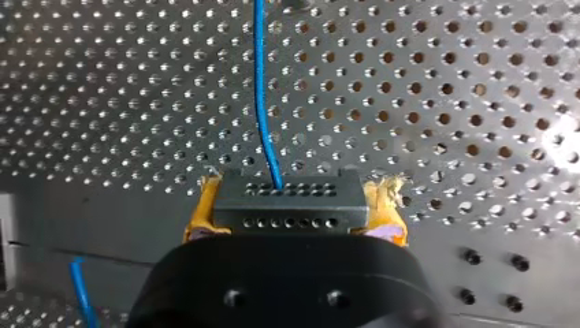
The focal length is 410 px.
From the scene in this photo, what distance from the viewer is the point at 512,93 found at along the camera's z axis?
285 millimetres

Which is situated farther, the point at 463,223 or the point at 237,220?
the point at 463,223

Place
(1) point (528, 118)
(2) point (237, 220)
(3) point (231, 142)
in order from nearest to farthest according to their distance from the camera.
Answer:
1. (2) point (237, 220)
2. (1) point (528, 118)
3. (3) point (231, 142)

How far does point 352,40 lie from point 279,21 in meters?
0.06

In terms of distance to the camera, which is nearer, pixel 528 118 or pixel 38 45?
pixel 528 118

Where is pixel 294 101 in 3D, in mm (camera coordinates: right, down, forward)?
(2, -59, 329)

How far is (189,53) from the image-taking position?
345 millimetres

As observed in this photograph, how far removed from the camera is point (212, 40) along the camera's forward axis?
33.9 centimetres

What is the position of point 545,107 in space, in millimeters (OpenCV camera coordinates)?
(171, -46, 279)

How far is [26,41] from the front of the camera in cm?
38.6

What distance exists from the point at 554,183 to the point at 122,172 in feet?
1.16

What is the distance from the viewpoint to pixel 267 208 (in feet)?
0.36

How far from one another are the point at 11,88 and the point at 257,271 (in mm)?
429

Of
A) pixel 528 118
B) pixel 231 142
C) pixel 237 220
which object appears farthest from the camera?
pixel 231 142

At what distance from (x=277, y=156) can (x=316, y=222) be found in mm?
231

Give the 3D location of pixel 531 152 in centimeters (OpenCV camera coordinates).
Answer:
(16.6, -1.6, 28.7)

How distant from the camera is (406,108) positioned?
0.998 ft

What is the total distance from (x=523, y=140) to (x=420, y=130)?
68mm

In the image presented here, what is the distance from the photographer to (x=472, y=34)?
11.19 inches

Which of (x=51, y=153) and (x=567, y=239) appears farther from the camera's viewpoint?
(x=51, y=153)

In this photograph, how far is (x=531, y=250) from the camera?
29.7 cm

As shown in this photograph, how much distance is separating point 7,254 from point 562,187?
0.51m

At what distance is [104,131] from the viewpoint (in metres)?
0.38
